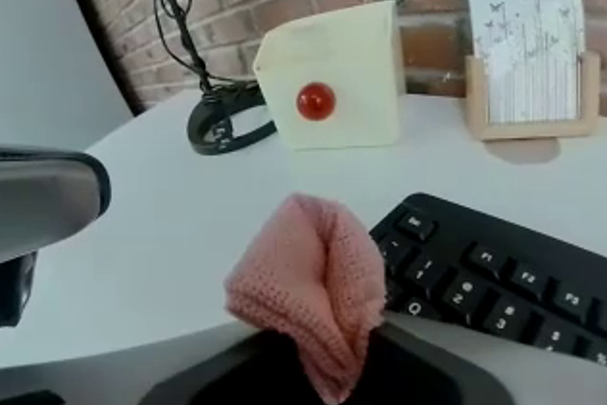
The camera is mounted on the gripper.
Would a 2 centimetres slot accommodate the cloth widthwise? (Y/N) N
